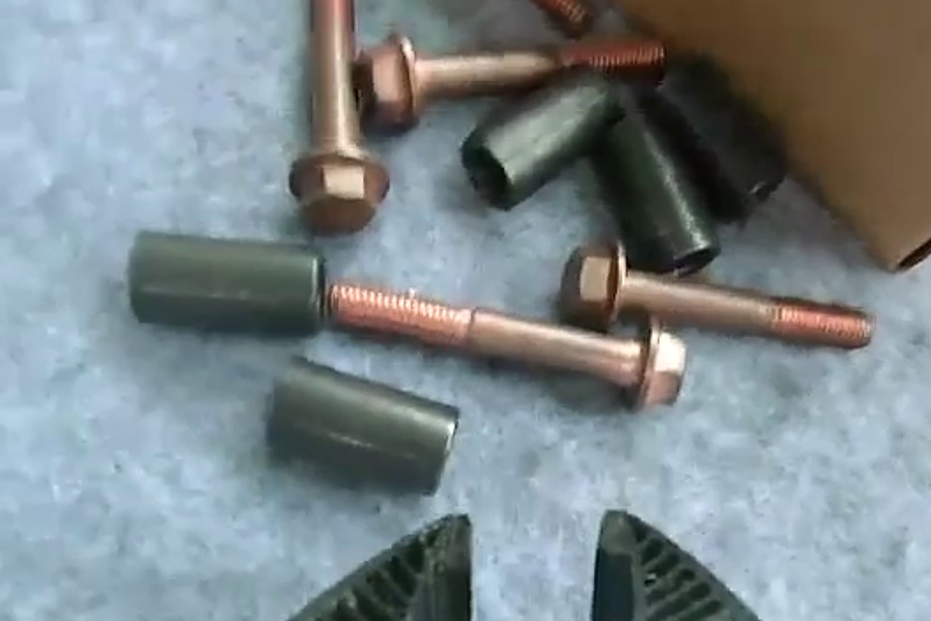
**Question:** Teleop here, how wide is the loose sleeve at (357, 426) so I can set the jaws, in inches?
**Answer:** 0.8 inches

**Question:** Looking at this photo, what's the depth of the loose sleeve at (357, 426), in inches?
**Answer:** 5.7 inches

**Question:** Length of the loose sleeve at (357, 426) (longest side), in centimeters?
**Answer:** 3.3 centimeters

